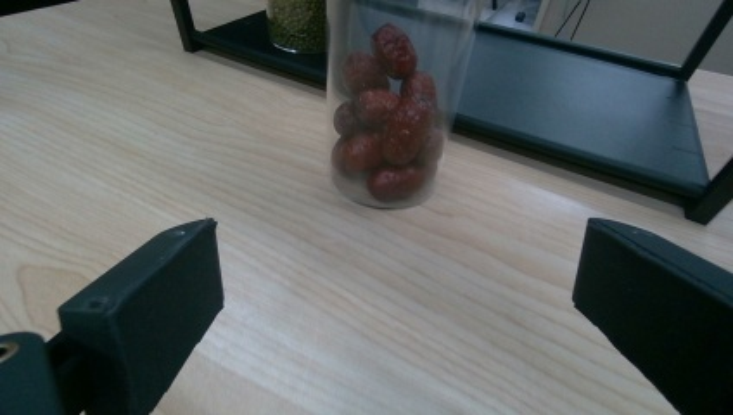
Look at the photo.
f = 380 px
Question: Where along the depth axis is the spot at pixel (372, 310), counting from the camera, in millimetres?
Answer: 152 mm.

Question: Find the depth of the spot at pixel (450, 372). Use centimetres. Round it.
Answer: 14 cm.

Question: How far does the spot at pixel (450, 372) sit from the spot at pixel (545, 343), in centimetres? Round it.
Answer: 4 cm.

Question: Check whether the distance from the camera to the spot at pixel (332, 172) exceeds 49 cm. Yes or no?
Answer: No.

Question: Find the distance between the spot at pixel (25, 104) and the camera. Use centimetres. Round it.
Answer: 25 cm.

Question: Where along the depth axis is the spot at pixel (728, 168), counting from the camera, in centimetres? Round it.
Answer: 19 cm.

